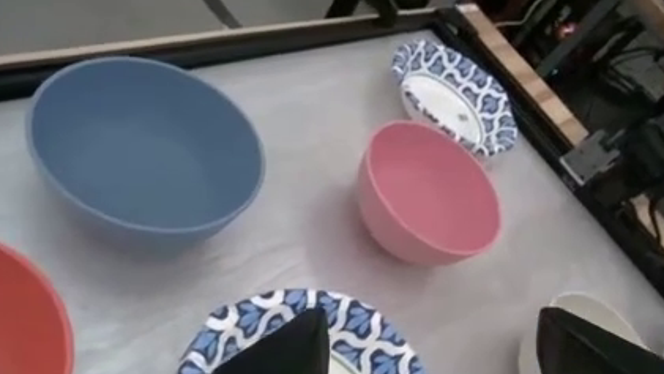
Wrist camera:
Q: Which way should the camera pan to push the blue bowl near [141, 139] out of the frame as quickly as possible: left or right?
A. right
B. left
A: A.
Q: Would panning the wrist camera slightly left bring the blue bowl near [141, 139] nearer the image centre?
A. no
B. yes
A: B.
